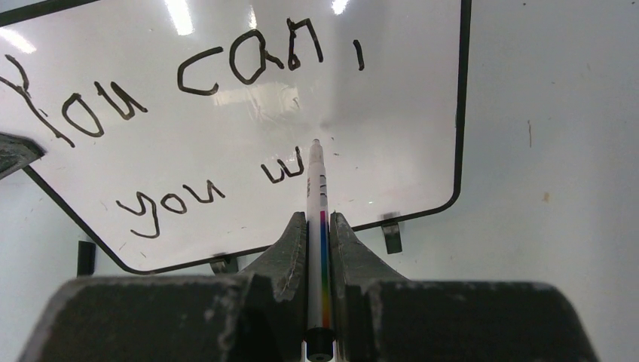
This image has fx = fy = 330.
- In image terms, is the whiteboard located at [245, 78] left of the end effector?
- Yes.
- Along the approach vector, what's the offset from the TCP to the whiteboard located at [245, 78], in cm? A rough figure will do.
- 8 cm.
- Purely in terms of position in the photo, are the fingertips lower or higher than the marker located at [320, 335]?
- Higher.
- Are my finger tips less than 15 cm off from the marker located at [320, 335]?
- Yes.
